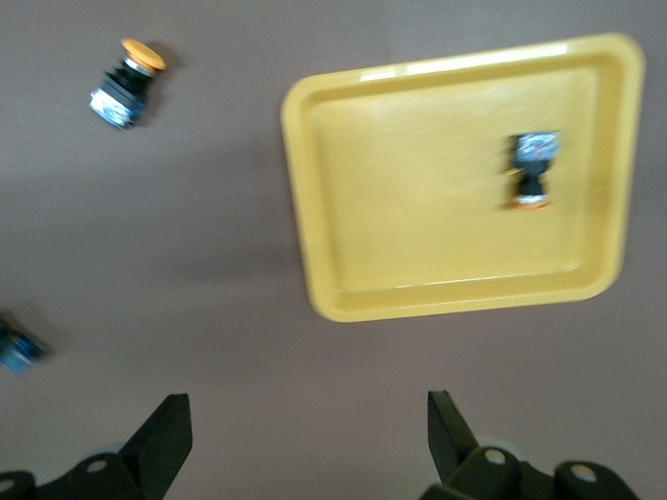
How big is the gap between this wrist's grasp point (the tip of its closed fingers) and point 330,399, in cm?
39.2

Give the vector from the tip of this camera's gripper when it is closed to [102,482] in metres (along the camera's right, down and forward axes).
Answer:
(-0.045, -0.004, -0.068)

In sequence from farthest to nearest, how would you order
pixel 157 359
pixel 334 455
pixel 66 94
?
pixel 334 455
pixel 157 359
pixel 66 94

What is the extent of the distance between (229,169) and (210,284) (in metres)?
0.14

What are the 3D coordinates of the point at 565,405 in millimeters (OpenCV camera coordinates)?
(297, 200, 518)

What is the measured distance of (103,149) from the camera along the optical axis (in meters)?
0.43

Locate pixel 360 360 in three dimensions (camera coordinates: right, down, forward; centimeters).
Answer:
(3.0, 13.8, 51.0)

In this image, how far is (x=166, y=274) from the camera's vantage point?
1.580 ft

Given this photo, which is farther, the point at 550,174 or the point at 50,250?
the point at 50,250

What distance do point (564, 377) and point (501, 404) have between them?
84 millimetres

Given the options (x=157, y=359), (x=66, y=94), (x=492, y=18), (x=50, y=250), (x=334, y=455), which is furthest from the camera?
(x=334, y=455)

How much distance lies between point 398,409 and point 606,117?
412mm

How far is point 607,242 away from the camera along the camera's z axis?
42.0 centimetres

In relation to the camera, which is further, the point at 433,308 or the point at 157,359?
the point at 157,359

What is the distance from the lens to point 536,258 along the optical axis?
455mm

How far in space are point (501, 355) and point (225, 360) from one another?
1.144 ft

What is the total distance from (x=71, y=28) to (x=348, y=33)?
0.27m

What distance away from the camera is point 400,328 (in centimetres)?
49.1

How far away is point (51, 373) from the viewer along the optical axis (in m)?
0.54

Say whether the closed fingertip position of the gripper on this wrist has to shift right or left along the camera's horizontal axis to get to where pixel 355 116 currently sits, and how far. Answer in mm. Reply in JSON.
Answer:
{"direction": "right", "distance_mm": 31}

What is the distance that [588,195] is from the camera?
16.77 inches

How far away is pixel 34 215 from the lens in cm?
46.4

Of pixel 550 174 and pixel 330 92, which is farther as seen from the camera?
pixel 550 174

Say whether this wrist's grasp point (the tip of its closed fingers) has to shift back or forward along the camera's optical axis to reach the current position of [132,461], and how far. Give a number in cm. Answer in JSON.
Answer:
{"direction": "back", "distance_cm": 5.2}

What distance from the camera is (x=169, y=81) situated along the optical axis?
1.340 ft

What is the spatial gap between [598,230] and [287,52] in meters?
0.37

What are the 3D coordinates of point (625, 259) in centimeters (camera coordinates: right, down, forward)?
(32.5, 0.9, 44.8)
